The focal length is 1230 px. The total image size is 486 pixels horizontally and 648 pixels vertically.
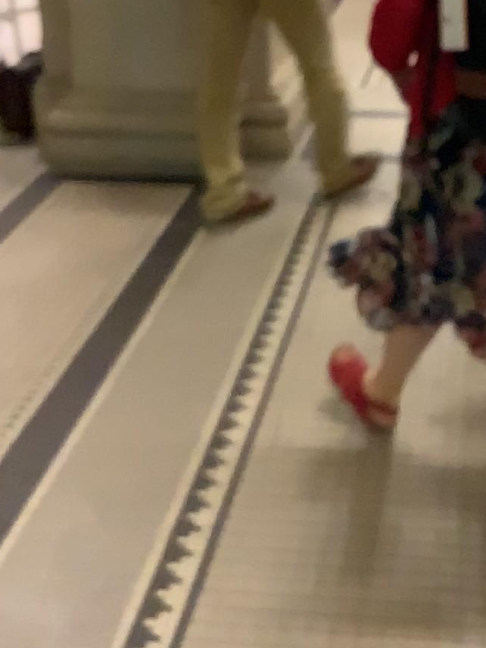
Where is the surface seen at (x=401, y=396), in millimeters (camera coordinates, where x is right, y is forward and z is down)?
(373, 2909, 170)

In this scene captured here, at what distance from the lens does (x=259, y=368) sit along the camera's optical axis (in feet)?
10.3

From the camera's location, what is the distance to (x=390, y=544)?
2457 millimetres

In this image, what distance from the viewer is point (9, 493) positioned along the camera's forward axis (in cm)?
268

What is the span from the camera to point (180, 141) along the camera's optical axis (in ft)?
14.6

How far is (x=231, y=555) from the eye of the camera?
2453 mm

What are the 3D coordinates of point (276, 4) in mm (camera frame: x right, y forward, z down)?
(101, 3747, -990)

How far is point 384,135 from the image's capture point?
442cm

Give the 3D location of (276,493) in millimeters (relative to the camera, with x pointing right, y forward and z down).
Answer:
(72, 2634, 351)

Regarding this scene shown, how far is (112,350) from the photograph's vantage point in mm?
3261

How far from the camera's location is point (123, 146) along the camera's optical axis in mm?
4547

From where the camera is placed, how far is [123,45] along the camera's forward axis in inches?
175
